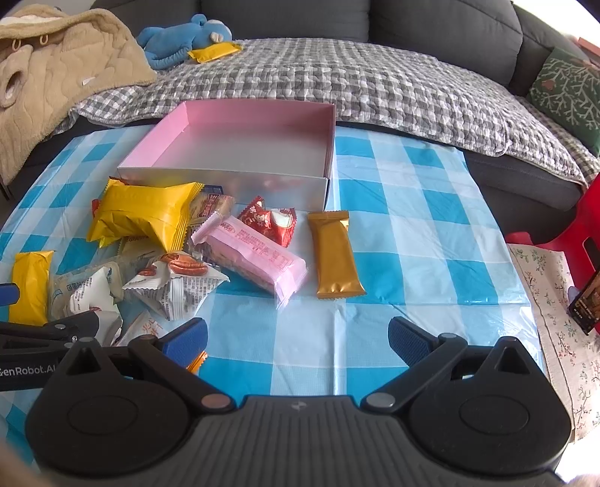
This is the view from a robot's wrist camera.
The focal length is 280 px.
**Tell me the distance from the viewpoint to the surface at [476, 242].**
Its depth is about 28.3 centimetres.

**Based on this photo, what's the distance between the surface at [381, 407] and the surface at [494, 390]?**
Approximately 3.0 centimetres.

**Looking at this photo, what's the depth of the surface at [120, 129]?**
It's 43.8 centimetres away.

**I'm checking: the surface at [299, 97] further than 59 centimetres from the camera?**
Nope

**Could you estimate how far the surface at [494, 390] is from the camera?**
Estimated at 5.0 centimetres.

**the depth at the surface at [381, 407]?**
It's roughly 5.3 centimetres from the lens.

